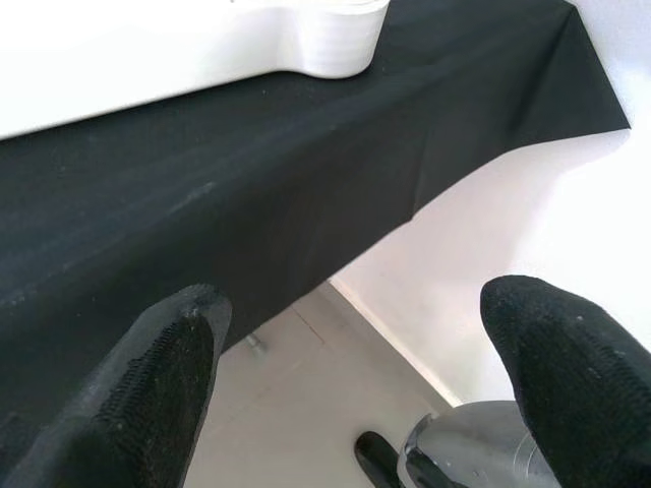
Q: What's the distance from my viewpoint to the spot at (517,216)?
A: Roughly 501 mm from the viewpoint.
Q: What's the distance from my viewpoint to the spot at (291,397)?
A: Roughly 857 mm from the viewpoint.
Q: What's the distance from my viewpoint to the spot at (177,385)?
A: Roughly 73 mm from the viewpoint.
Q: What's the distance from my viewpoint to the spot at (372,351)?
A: Roughly 923 mm from the viewpoint.
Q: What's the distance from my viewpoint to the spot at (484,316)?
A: Roughly 103 mm from the viewpoint.
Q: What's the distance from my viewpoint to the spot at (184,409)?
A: Roughly 76 mm from the viewpoint.
